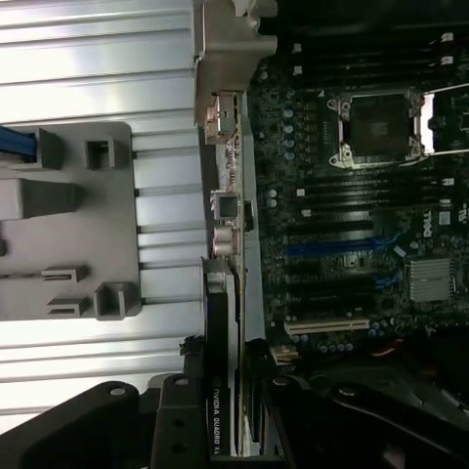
Tell me how far into the scene the square processor chip located at 380,122 sits, measured from the camera. Report lengths in inches.
The square processor chip located at 380,122 is at a depth of 15.1 in.
Would a 3 in slot accommodate the square processor chip located at 380,122 widthwise? Write 1 for yes and 0 for no.
1
